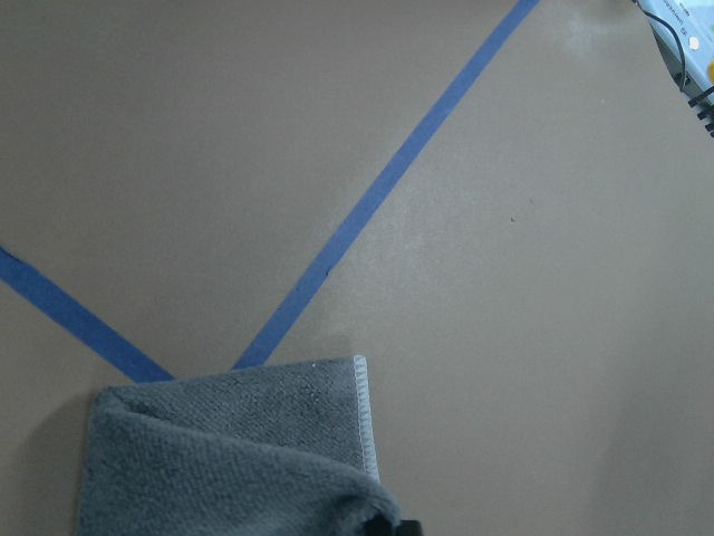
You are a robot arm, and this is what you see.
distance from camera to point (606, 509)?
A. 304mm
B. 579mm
A
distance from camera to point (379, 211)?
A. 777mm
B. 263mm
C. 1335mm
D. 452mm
B
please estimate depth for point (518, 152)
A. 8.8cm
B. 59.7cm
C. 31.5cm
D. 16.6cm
C
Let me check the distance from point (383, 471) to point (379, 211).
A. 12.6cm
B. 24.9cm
A
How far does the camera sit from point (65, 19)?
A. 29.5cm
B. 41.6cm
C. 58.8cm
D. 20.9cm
D
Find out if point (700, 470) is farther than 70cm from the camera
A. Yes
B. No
B
